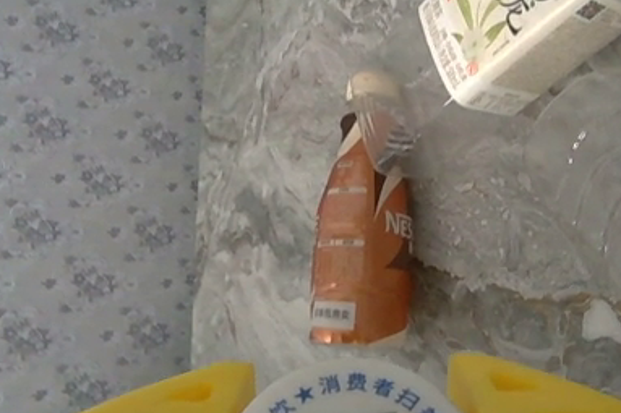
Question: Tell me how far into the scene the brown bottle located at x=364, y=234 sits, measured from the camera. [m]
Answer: The depth is 0.345 m.

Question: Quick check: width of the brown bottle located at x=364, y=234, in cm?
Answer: I'd say 5.4 cm.

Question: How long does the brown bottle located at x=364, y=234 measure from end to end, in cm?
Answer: About 10.6 cm, I think.

